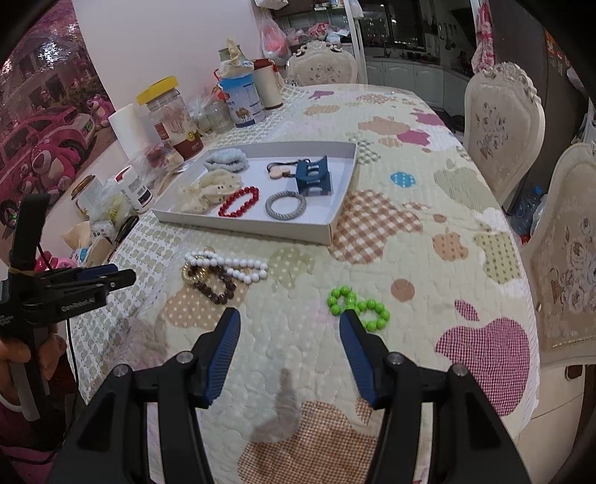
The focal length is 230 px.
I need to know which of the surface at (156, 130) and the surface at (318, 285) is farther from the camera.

The surface at (156, 130)

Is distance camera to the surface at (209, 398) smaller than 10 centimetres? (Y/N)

Y

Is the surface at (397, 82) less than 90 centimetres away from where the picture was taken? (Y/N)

N

